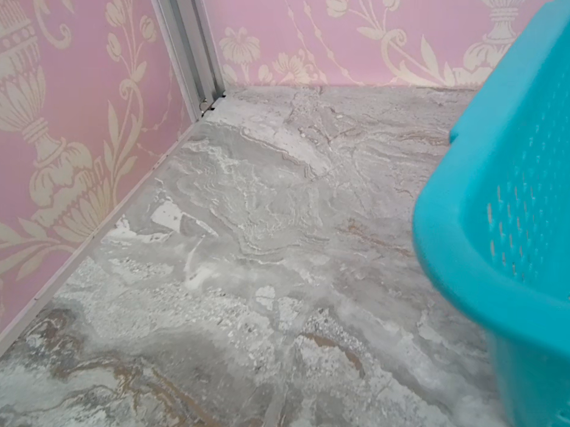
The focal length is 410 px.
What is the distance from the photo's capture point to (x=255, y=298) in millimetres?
233

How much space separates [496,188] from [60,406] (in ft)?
0.704

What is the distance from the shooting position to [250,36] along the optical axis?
1.539ft

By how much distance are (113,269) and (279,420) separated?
0.151 metres

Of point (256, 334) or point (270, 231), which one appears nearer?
point (256, 334)

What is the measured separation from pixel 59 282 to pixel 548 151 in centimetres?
28.7

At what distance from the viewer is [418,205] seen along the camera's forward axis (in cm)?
10.8

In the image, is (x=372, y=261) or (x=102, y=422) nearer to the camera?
(x=102, y=422)

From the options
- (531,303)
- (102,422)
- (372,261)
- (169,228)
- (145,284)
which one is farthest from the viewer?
(169,228)

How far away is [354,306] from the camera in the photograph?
0.708 ft

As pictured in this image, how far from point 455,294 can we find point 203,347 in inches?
6.29

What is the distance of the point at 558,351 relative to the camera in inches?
2.83

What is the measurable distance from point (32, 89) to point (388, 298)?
0.295m

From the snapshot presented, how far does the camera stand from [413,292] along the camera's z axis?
8.48 inches

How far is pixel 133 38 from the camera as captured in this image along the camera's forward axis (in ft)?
1.381

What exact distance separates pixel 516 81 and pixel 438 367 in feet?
0.391

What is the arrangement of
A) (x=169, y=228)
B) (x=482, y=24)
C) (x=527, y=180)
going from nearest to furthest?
(x=527, y=180), (x=169, y=228), (x=482, y=24)

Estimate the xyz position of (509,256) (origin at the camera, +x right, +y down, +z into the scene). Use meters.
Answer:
(0.086, 0.015, 0.148)

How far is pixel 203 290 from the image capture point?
0.807ft

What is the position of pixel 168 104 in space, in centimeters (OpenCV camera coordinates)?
(-12.5, -11.1, 47.6)

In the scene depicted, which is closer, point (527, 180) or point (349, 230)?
point (527, 180)

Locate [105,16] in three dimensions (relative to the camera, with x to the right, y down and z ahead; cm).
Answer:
(-15.5, -16.1, 38.8)

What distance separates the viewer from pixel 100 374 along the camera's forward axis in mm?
215
